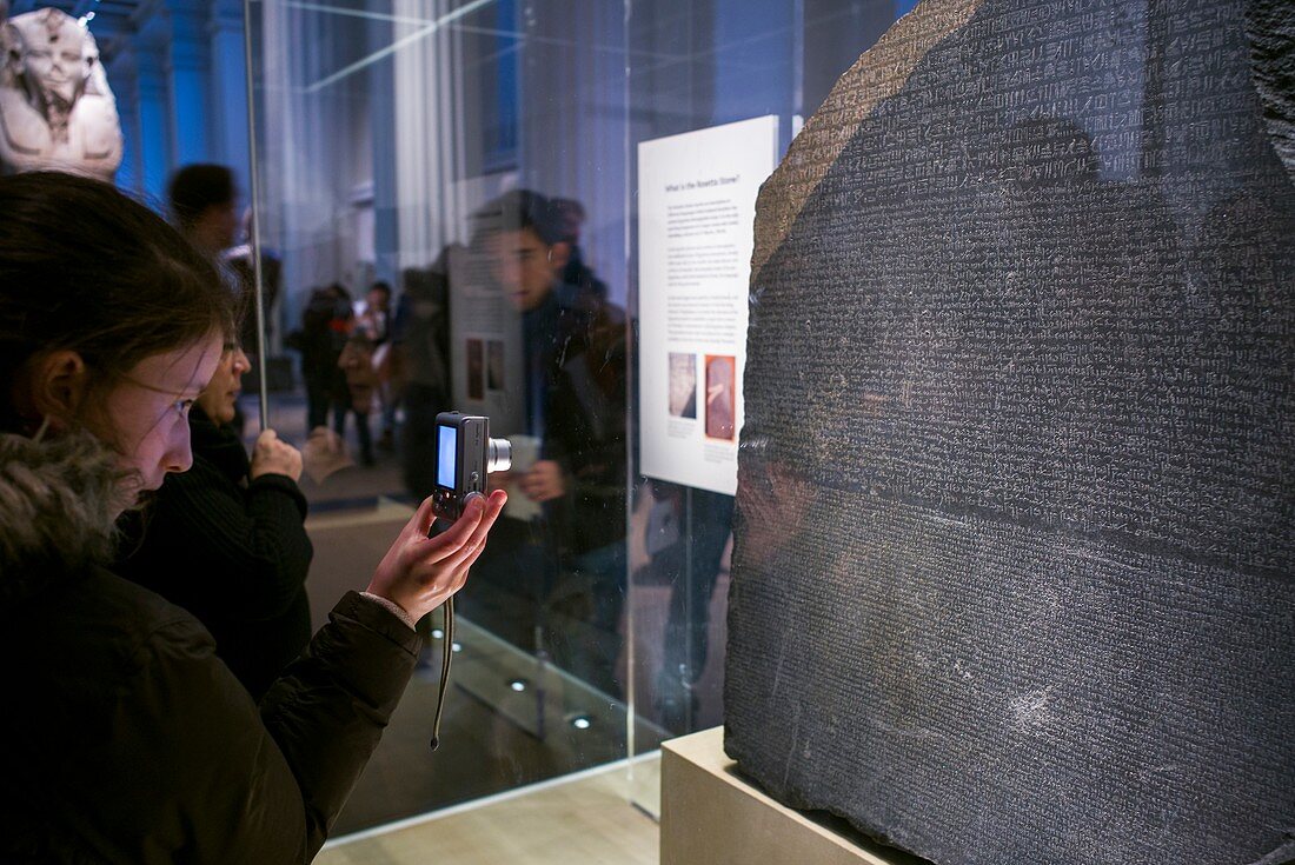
- the compact digital camera at column 465, row 461 max extent: 0.3ft.
- the compact digital camera at column 465, row 461 distance from viewpoint: 5.4ft.
